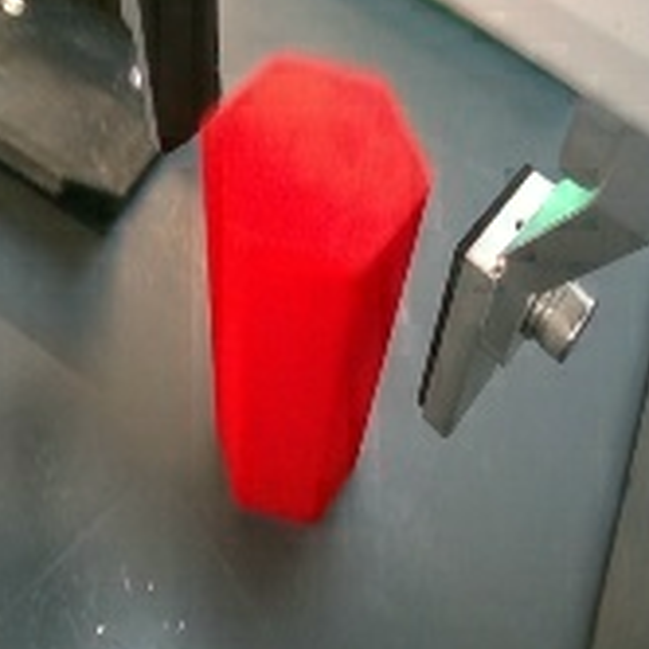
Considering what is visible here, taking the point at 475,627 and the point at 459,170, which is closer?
the point at 475,627

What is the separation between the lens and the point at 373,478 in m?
0.211

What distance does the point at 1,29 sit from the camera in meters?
0.283

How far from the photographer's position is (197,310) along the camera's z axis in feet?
0.766

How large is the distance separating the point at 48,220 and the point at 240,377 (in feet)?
0.453

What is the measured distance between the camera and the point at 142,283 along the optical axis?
0.236m

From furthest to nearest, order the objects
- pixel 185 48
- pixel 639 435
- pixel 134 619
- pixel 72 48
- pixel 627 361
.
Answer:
pixel 72 48
pixel 627 361
pixel 639 435
pixel 134 619
pixel 185 48

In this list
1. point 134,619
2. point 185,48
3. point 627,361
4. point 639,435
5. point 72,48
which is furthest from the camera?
point 72,48

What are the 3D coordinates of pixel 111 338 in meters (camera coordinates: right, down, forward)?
(-0.080, 0.004, 0.224)

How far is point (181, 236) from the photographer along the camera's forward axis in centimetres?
24.9

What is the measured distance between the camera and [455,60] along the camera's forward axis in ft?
1.043

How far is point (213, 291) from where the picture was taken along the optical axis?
15.1 centimetres

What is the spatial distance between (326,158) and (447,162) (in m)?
0.165

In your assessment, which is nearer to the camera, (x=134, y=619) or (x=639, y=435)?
(x=134, y=619)

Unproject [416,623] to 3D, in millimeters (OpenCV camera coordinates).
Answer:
(29, 71, 192)

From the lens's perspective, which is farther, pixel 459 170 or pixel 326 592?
pixel 459 170

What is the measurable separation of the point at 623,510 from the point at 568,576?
0.025 meters

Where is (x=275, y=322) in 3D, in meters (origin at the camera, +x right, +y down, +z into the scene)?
(-0.011, 0.000, 0.134)

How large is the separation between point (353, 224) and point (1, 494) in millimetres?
144

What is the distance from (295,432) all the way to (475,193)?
150 mm

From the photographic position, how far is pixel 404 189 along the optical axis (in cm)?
13.0

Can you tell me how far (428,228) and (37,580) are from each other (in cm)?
18.1

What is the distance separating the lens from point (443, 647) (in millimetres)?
189
